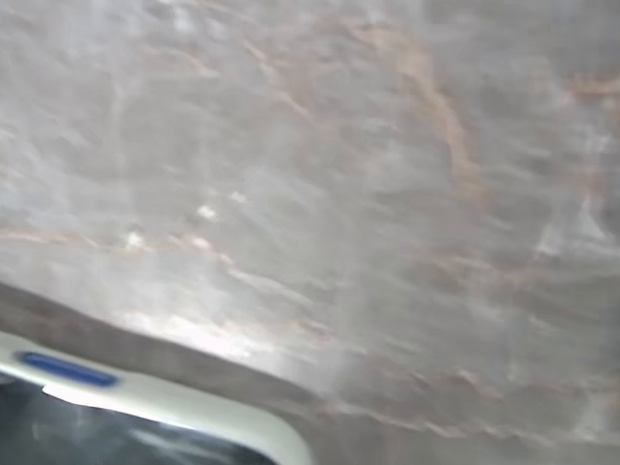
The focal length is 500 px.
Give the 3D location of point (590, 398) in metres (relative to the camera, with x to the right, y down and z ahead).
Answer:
(0.047, 0.027, 0.086)

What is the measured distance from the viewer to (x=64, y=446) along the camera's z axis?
100 mm

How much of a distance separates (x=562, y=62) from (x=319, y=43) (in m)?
0.036

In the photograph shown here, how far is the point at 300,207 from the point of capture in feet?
0.284

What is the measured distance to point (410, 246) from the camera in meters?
0.085

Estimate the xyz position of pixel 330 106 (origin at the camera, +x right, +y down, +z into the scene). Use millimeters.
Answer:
(3, -19, 82)

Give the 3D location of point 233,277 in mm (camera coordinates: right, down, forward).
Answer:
(-14, 8, 92)

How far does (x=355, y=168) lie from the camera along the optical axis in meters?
0.084

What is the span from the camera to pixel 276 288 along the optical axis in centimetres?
9.1

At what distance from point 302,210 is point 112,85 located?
39mm

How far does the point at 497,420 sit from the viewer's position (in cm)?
9.0

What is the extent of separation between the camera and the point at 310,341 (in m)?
0.092

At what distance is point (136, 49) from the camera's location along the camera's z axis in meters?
0.085

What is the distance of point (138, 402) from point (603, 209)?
88 millimetres

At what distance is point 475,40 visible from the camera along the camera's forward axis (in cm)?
7.7

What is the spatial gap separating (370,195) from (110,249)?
5.0cm

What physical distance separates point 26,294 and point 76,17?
0.169 ft

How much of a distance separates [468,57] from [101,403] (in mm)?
88
